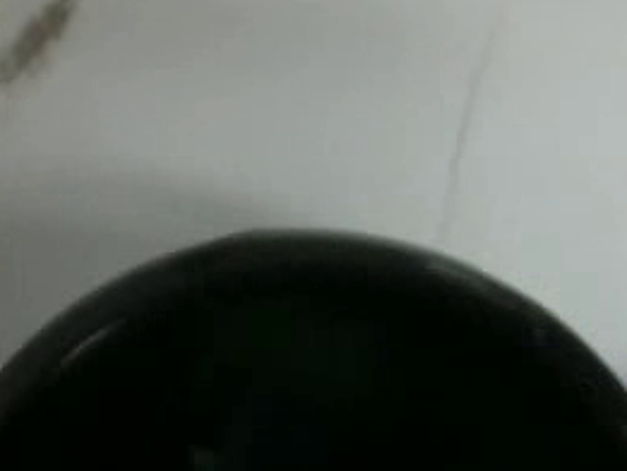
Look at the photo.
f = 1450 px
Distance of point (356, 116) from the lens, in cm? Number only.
23.5

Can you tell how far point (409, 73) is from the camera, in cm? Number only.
23.4

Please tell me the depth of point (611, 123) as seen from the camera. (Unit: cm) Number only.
23.3

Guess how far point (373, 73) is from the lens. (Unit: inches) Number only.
9.2

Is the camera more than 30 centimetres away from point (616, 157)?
No

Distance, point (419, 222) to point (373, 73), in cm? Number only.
2.5

